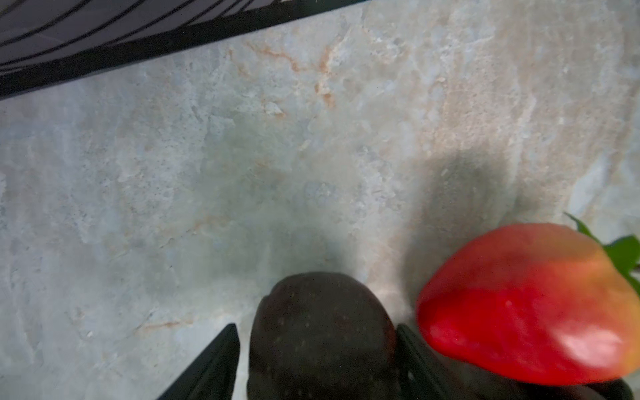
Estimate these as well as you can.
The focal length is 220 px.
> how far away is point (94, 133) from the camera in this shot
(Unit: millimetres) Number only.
128
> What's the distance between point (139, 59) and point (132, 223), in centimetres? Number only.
8.9
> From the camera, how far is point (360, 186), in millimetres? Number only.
126
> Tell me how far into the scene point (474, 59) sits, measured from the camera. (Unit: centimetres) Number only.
12.7
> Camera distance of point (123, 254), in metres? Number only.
0.126
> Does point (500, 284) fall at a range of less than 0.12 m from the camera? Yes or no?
yes
